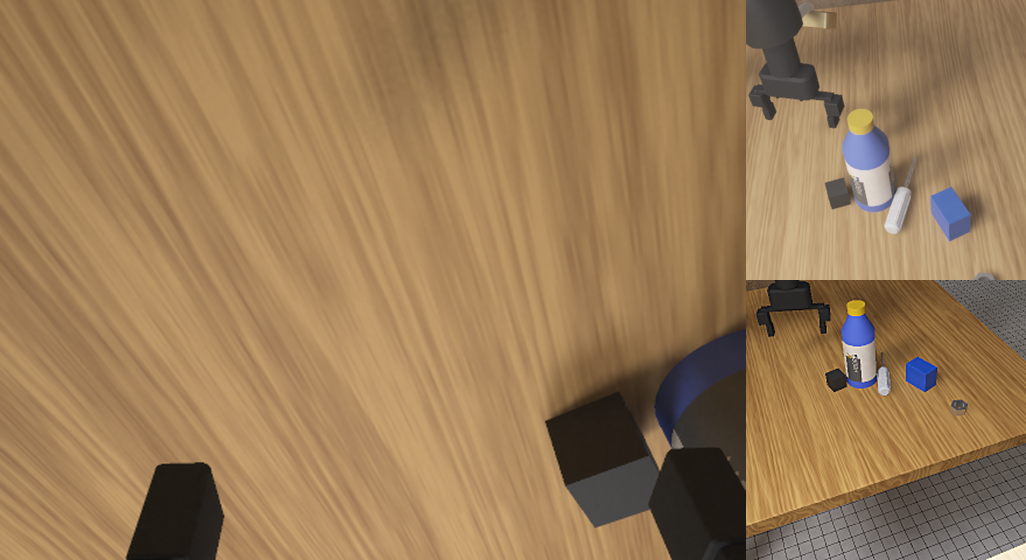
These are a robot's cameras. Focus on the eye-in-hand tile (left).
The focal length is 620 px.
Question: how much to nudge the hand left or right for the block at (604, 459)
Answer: right: 61 mm

